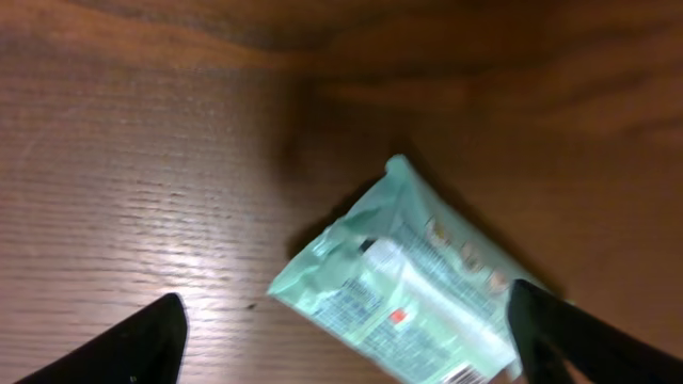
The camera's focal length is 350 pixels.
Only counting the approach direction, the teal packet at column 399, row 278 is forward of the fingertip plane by 4.1 centimeters.
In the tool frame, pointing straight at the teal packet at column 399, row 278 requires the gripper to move down.
